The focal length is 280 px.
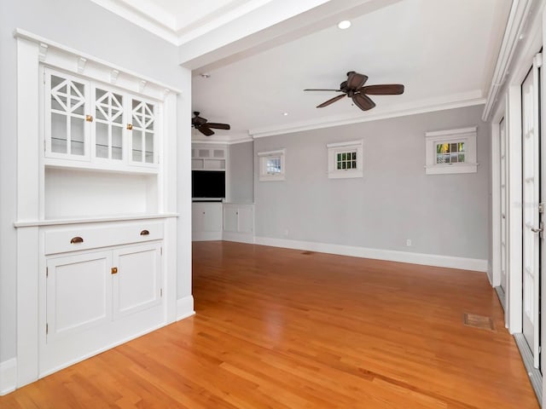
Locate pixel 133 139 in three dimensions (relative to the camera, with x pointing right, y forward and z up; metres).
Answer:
(-1.25, 2.53, 0.58)

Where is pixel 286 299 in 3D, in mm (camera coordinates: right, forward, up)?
(158, 3373, -1136)

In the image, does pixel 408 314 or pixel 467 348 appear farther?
pixel 408 314

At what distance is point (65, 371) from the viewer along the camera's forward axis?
1947 mm

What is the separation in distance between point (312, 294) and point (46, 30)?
3497 mm

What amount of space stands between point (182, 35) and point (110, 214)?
183 centimetres

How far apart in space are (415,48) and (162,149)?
2.97 m

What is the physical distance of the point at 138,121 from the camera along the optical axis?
8.28 ft

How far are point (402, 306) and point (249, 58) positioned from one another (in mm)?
3395

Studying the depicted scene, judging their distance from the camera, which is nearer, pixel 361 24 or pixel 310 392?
pixel 310 392

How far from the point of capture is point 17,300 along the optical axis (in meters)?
1.78

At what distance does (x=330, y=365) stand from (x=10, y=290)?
7.06 feet

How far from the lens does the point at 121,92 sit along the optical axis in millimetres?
2393

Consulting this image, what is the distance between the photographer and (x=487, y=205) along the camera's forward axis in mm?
4477

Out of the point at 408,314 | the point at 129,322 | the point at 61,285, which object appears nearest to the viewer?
the point at 61,285

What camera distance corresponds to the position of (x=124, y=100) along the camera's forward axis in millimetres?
2422

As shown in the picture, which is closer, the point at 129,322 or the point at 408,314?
the point at 129,322

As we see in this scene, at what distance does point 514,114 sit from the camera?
2.45 meters

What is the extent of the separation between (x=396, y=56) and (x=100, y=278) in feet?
12.6

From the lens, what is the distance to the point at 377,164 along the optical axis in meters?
5.51

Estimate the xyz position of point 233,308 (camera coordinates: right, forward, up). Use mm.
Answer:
(-435, 3102, -1138)

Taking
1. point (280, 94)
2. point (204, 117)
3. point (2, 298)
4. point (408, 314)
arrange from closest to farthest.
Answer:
point (2, 298)
point (408, 314)
point (280, 94)
point (204, 117)

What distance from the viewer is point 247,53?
276cm
